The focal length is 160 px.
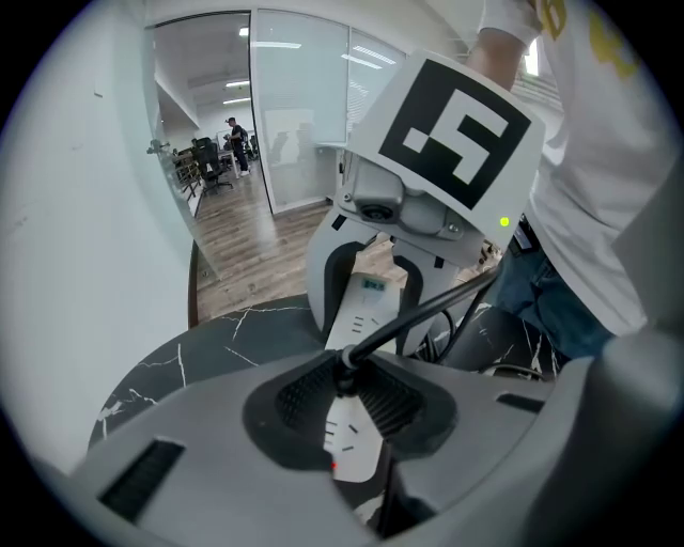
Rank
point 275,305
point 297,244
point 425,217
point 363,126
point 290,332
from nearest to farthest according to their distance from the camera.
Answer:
point 363,126 < point 425,217 < point 290,332 < point 275,305 < point 297,244

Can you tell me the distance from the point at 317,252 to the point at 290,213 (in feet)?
6.497

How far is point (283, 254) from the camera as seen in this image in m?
1.344

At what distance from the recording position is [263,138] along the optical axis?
1.231 metres

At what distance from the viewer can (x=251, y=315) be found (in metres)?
0.161

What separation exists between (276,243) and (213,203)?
188.0 centimetres

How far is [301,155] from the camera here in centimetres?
156.1

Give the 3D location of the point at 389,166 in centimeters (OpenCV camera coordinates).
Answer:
(2.6, -5.9, 7.6)

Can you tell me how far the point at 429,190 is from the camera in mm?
74

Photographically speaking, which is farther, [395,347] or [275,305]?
[275,305]

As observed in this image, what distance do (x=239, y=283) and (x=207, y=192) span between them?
2.956 meters

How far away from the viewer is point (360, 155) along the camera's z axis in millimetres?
79

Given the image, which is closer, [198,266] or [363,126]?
[363,126]

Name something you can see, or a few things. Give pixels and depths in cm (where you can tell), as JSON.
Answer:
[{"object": "small black plug", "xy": [344, 371]}, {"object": "white power strip", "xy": [363, 306], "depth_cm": 14.7}]

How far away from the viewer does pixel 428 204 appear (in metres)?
0.093

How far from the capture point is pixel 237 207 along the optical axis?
197.4 cm

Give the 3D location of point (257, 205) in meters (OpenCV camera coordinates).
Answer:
(-1.183, -0.961, 2.000)

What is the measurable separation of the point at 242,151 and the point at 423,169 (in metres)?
4.281
